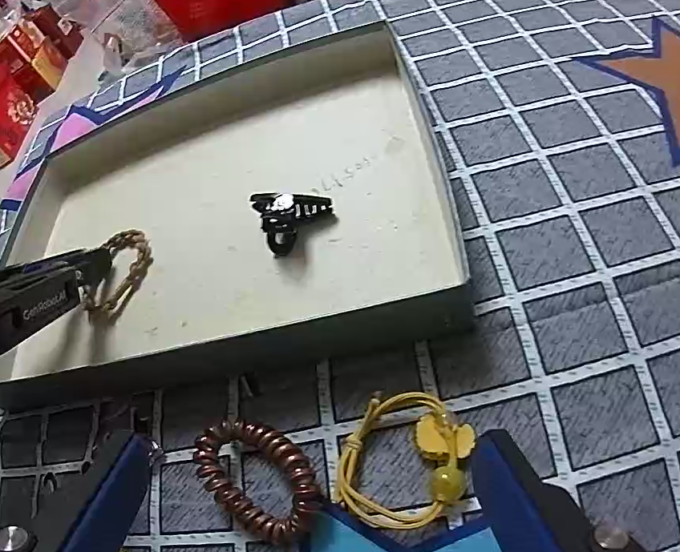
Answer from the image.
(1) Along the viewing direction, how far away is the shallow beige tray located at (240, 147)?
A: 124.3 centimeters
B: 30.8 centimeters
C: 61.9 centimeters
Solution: B
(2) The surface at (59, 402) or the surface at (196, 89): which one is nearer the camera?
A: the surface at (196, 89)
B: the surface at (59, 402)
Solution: B
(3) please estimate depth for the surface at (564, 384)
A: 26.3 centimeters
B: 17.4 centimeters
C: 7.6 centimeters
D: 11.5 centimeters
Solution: B
